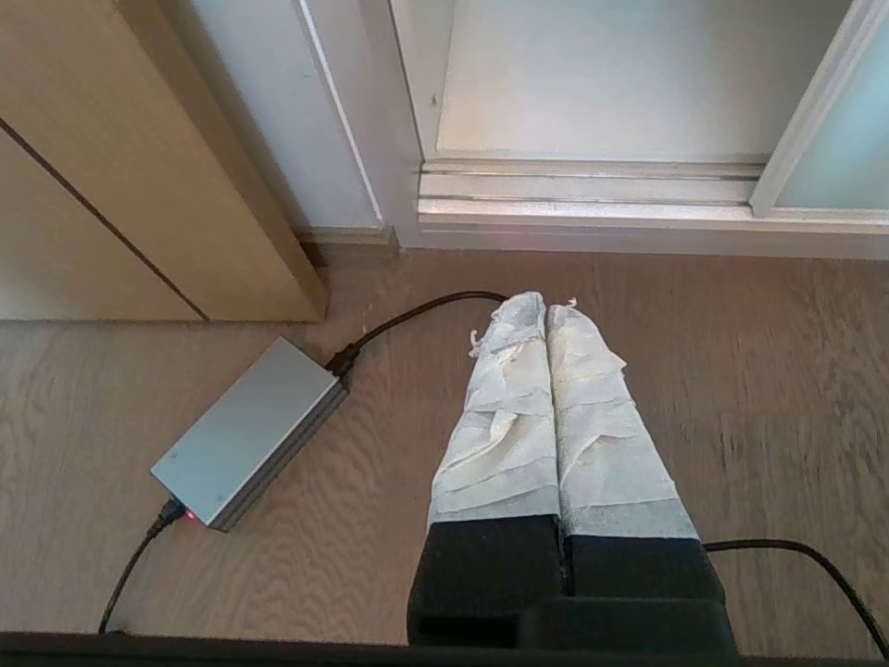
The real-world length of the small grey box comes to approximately 20.6cm.
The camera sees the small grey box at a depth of 68.4cm.
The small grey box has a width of 10.9cm.
